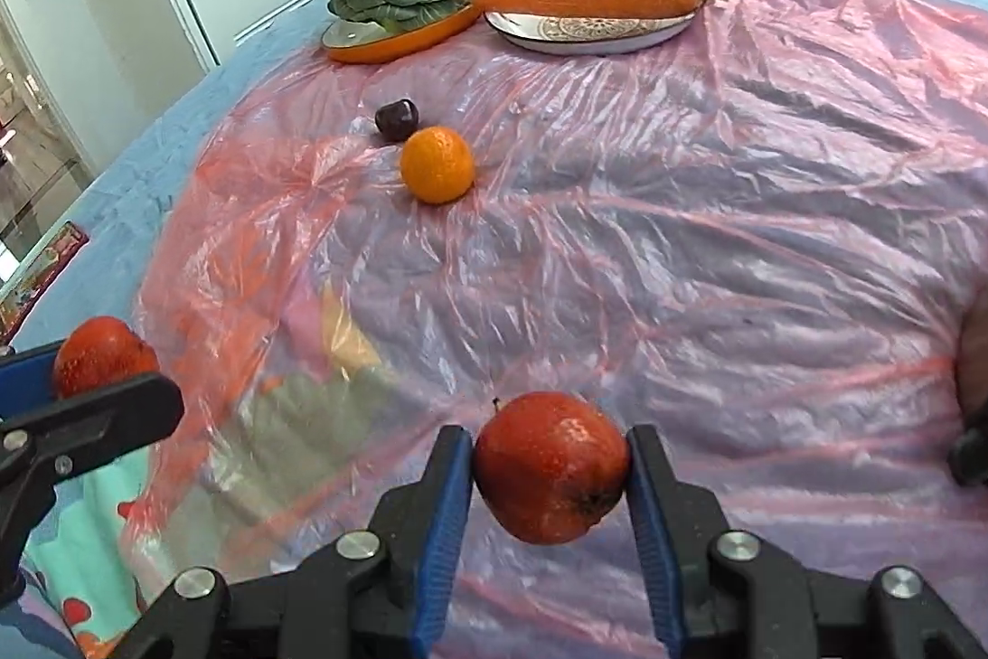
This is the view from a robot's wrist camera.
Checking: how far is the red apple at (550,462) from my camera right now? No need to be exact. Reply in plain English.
Measured from the camera, the red apple at (550,462) is 11 centimeters away.
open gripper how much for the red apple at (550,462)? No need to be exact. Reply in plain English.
To fit around the red apple at (550,462), the fingers should spread 3 centimeters.
